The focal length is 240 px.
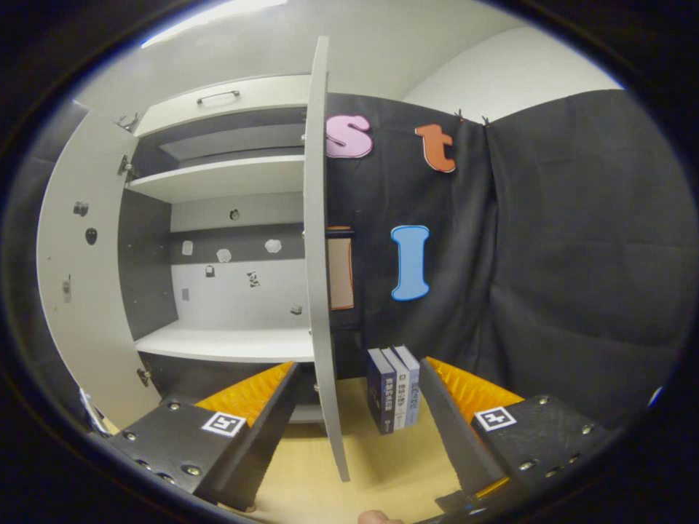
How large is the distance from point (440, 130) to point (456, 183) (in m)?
0.298

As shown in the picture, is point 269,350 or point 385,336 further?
point 385,336

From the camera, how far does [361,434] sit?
0.492 metres

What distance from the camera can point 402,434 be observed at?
46.8 cm

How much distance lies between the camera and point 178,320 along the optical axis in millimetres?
615

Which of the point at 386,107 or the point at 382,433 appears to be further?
the point at 386,107

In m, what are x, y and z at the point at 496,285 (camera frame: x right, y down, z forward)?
(0.558, 0.099, 0.752)

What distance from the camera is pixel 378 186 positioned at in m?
0.778

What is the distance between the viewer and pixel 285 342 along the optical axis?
56.0cm

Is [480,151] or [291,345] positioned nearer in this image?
[291,345]

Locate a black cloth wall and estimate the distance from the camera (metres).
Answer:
[545,254], 0.564 metres

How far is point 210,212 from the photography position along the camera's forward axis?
2.084 feet

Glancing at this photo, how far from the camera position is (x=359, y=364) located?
0.791 meters

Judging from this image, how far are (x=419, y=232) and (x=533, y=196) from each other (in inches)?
18.39

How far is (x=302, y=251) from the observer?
706mm

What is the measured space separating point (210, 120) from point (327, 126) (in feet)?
1.569

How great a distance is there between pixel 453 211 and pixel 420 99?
1387 millimetres

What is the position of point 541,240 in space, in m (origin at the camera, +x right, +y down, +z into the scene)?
(0.635, -0.087, 0.578)
